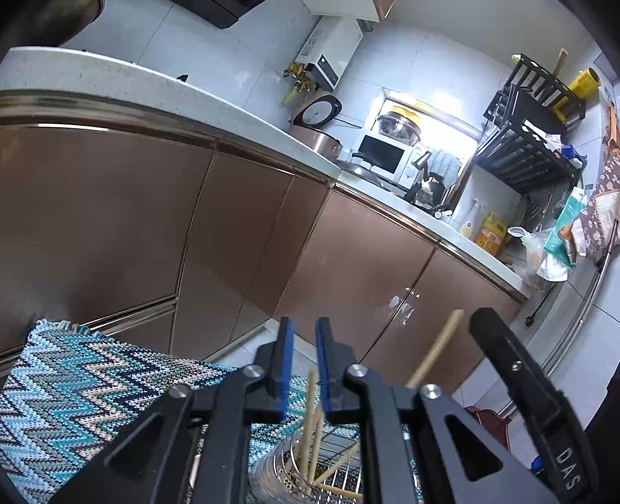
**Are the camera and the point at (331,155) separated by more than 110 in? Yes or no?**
no

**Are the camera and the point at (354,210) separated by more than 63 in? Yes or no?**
no

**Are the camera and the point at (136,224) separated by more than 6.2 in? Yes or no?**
yes

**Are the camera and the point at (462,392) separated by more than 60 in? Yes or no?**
no

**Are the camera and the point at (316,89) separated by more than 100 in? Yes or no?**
no

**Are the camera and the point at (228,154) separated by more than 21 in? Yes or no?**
no

